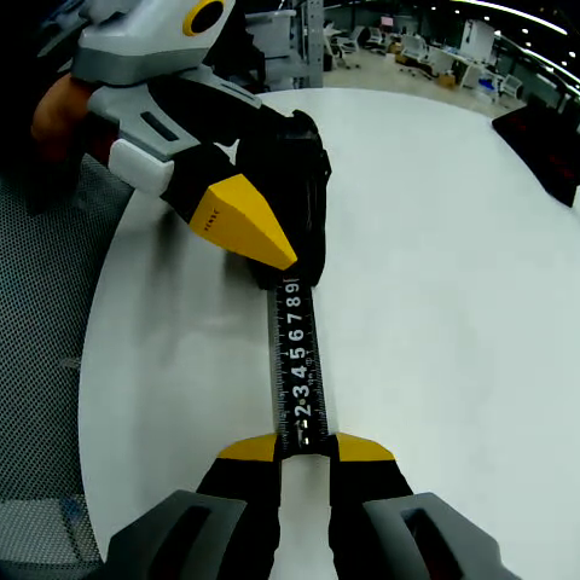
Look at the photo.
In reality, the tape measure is 22 millimetres wide.
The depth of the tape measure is 114 millimetres.
